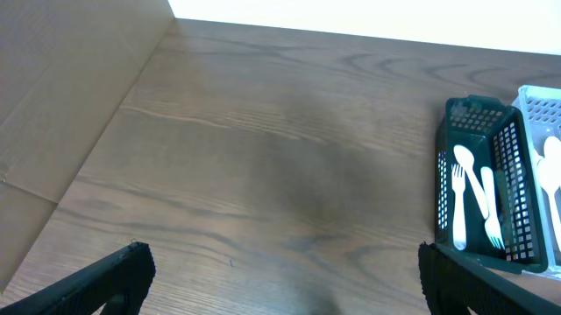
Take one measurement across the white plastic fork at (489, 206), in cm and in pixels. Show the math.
True span ≈ 15.0 cm
Edge pixels: (483, 167), (496, 248)
Span in pixels = √((496 − 483)² + (248 − 167)²) = 82 px
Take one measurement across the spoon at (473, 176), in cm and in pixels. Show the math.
True span ≈ 12.5 cm
Edge pixels: (459, 145), (488, 207)
Span in pixels = √((488 − 459)² + (207 − 145)²) = 68 px
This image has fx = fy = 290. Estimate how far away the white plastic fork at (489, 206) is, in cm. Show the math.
Distance = focal length × true span ÷ span in pixels = 290 × 15.0 ÷ 82 = 53.0 cm
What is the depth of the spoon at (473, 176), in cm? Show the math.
Distance = focal length × true span ÷ span in pixels = 290 × 12.5 ÷ 68 = 53.3 cm
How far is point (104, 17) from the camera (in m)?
0.607
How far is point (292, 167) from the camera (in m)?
0.578
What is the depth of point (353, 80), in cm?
67.5
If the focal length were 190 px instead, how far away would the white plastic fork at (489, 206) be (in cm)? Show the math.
Distance = focal length × true span ÷ span in pixels = 190 × 15.0 ÷ 82 = 34.8 cm
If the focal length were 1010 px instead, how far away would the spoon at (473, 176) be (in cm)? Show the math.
Distance = focal length × true span ÷ span in pixels = 1010 × 12.5 ÷ 68 = 185.7 cm
